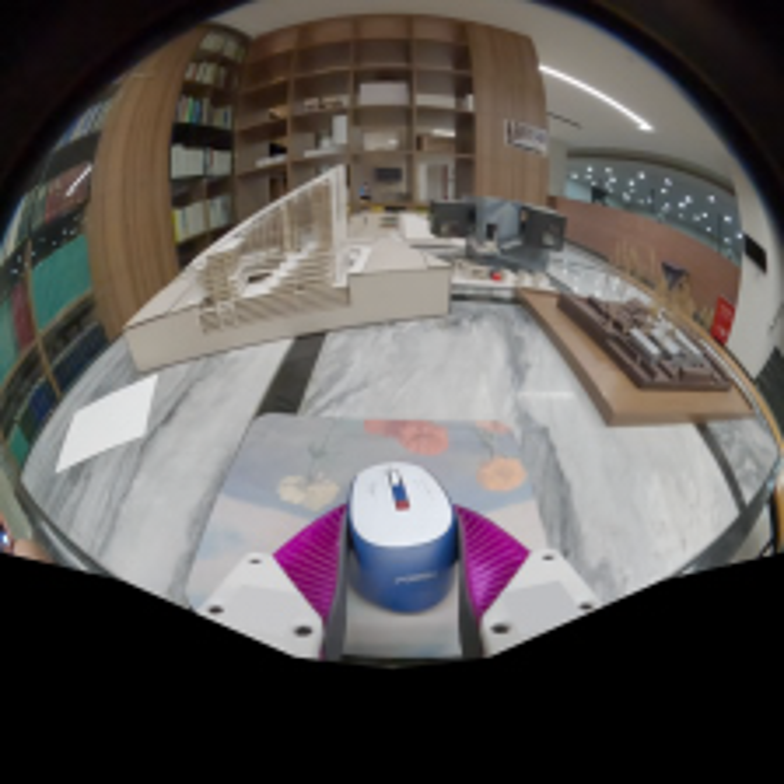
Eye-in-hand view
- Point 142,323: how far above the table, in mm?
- Its height is 82 millimetres.
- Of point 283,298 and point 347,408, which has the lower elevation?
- It's point 347,408.
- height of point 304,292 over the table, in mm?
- Its height is 67 millimetres.
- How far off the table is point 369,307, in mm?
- Its height is 30 millimetres.
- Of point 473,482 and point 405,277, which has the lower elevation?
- It's point 473,482.
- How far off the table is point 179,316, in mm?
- It's 73 millimetres up.
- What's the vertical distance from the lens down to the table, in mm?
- The camera is at 201 millimetres.
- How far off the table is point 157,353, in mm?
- Its height is 25 millimetres.
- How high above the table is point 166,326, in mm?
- It's 65 millimetres up.
